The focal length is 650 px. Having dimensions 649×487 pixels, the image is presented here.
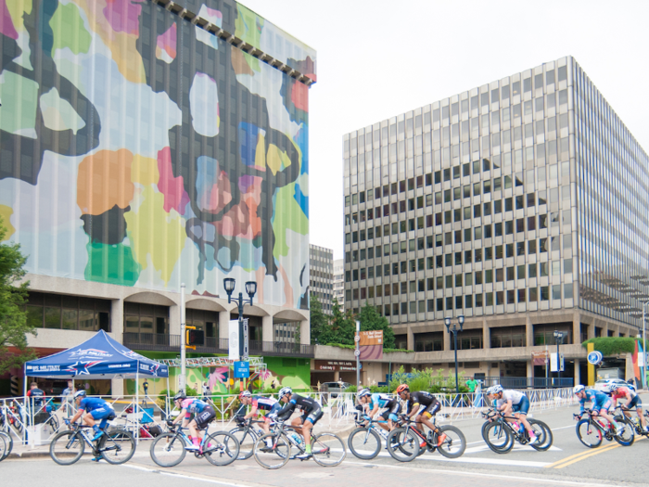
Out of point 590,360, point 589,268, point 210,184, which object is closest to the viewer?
point 590,360

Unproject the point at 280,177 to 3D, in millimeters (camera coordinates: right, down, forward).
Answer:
(-4271, -6385, 63312)

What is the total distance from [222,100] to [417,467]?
4940 centimetres

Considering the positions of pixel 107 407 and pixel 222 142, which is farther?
pixel 222 142

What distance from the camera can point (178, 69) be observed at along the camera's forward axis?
55.5 metres

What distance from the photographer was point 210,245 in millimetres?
55969

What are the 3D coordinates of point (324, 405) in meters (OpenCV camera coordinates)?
(-0.02, 7.12, 28.64)

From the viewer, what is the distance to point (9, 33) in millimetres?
44062

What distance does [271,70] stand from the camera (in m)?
64.5

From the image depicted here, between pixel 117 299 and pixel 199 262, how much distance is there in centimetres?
821

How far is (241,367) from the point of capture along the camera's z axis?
78.4 feet

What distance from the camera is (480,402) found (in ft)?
109

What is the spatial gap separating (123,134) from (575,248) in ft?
172

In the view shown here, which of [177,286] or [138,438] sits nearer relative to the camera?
[138,438]

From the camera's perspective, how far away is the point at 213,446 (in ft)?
48.3

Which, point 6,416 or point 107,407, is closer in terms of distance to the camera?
point 107,407

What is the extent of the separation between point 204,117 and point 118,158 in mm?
9924

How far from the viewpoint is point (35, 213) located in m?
44.4

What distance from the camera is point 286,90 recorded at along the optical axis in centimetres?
6569

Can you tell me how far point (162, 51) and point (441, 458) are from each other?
1859 inches

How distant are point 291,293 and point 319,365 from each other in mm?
10694

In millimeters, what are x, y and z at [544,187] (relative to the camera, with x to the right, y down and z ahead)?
(26922, -6801, 79812)

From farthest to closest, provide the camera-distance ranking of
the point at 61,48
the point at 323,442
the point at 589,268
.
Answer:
the point at 589,268
the point at 61,48
the point at 323,442
